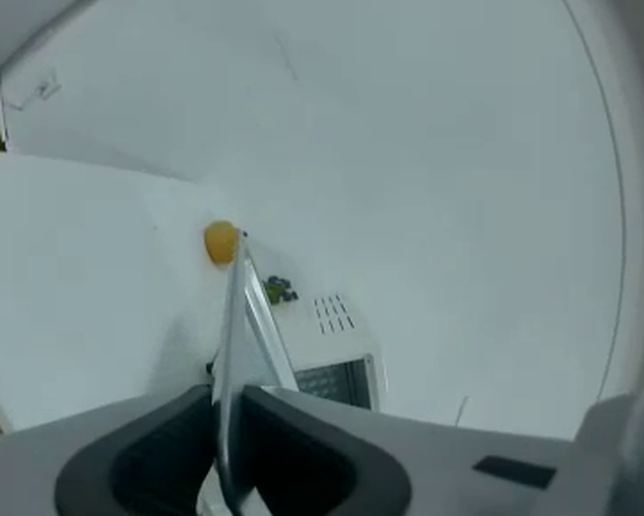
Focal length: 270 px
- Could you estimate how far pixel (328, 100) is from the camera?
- 0.631 m
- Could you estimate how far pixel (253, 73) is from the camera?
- 0.590 m
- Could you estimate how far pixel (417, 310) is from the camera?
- 0.763 m
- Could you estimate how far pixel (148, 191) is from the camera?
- 0.339 m
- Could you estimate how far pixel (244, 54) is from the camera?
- 0.575 m
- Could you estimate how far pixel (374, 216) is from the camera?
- 0.699 m
